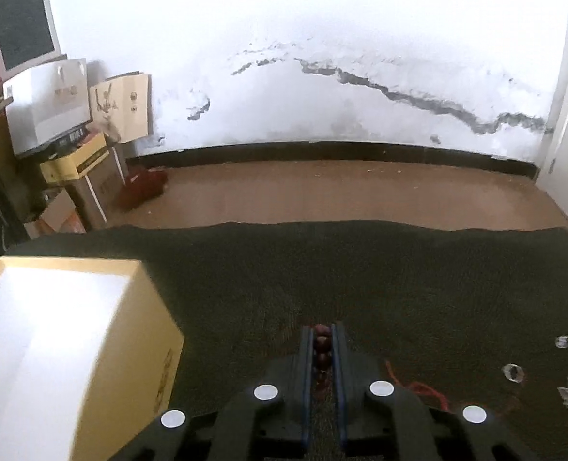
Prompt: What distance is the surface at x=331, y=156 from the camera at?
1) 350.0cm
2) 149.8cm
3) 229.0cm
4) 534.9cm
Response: 2) 149.8cm

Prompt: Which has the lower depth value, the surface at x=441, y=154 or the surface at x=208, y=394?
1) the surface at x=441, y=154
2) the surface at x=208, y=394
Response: 2) the surface at x=208, y=394

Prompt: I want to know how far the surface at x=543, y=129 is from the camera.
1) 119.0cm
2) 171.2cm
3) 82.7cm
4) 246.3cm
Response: 1) 119.0cm

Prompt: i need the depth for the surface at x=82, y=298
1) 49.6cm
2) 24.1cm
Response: 2) 24.1cm

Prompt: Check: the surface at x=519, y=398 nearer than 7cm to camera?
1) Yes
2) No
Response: 2) No

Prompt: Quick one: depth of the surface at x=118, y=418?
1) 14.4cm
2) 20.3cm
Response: 1) 14.4cm

